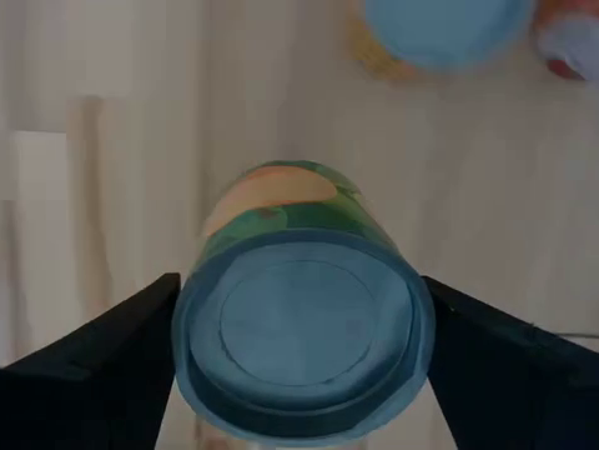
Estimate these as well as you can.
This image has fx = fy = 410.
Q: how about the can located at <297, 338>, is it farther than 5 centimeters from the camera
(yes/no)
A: Yes
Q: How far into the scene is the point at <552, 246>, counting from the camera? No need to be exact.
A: Approx. 24 centimeters
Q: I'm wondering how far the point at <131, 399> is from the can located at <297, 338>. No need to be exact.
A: Approx. 4 centimeters
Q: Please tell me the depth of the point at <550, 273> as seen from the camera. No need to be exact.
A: Approx. 24 centimeters
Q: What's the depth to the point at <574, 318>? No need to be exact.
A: Approx. 25 centimeters
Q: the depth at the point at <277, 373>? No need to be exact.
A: Approx. 9 centimeters
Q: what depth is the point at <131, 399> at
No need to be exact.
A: Approx. 7 centimeters
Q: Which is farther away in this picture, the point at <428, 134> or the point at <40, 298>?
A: The point at <40, 298>
